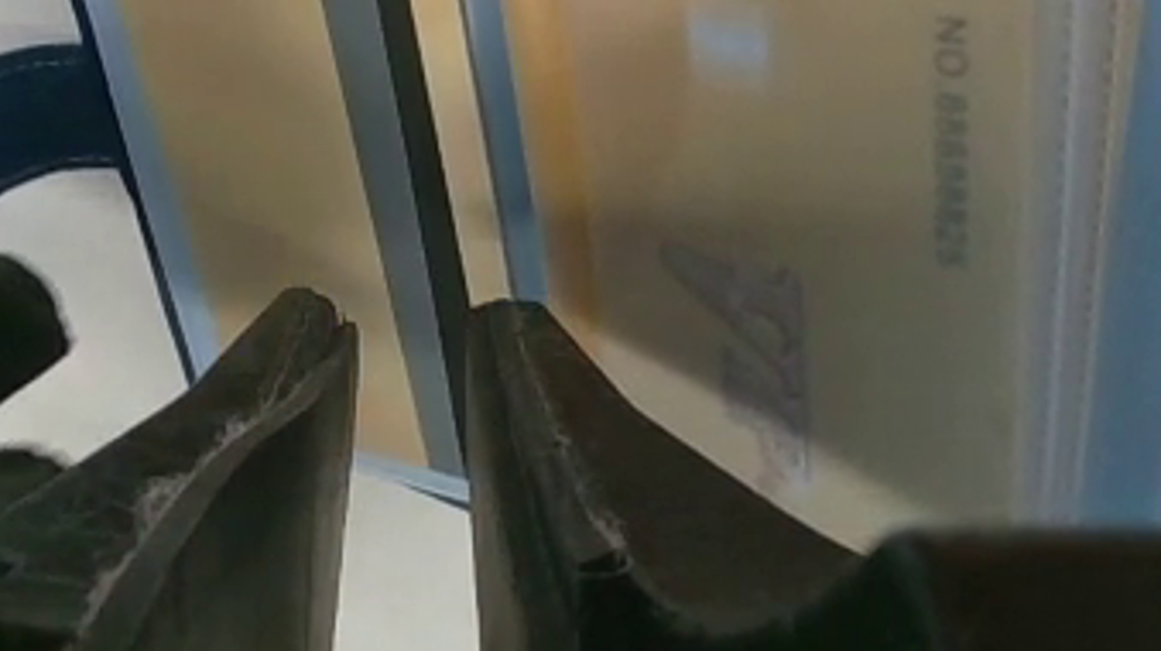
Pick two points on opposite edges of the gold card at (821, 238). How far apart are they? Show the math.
True span ≈ 5.4 cm
Opposite edges: (543, 226), (1036, 248)
Span in the image = sqrt((1036 - 543)^2 + (248 - 226)^2) = 493 px
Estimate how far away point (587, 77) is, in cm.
14.3
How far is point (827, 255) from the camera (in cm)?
13.6
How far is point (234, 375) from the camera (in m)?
0.113
